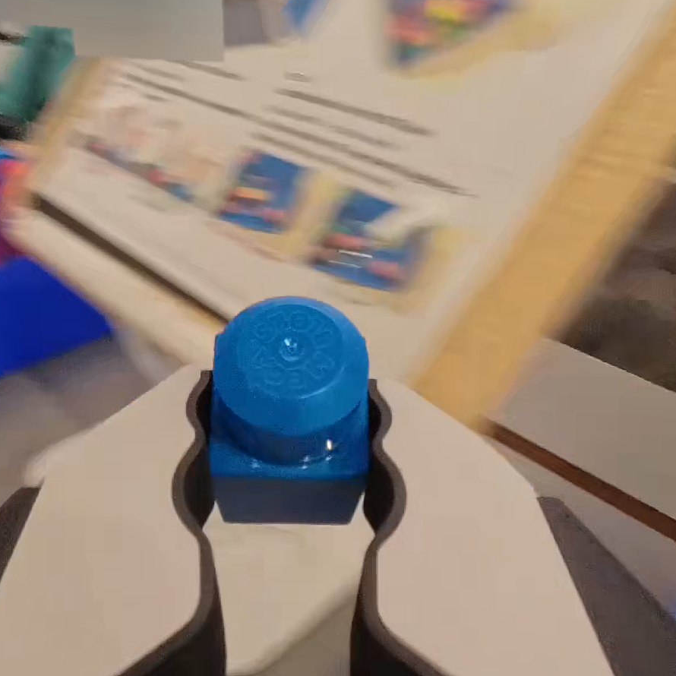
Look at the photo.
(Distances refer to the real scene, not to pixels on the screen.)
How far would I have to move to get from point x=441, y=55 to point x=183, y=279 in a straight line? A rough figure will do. 14 cm
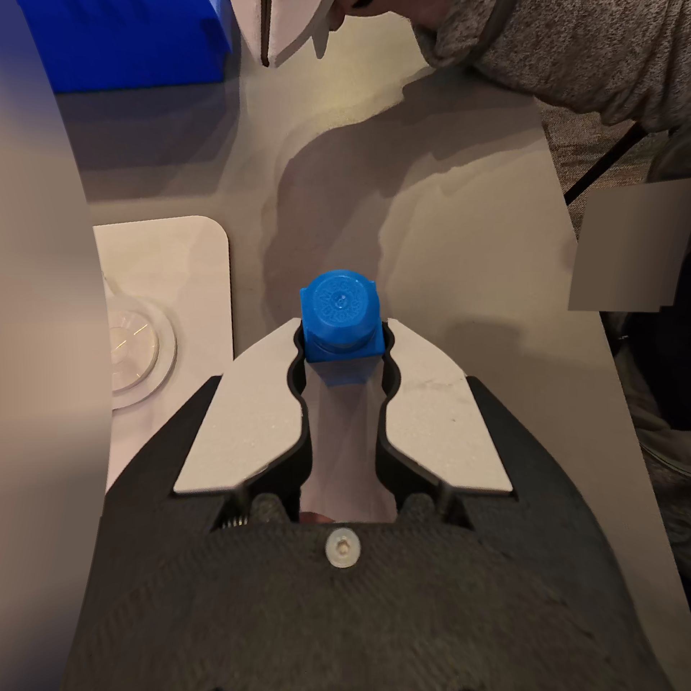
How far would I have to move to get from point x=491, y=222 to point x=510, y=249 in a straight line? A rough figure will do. 3 cm
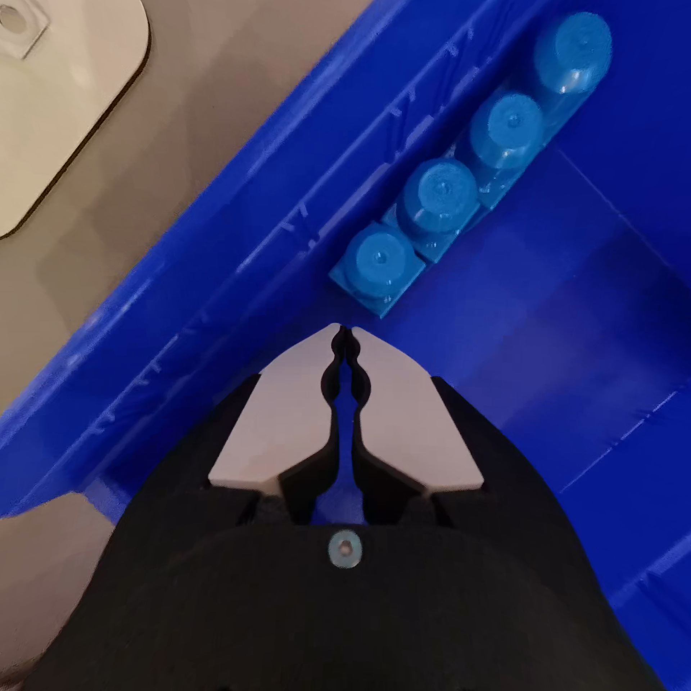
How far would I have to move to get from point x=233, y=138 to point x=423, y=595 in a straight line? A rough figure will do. 21 cm
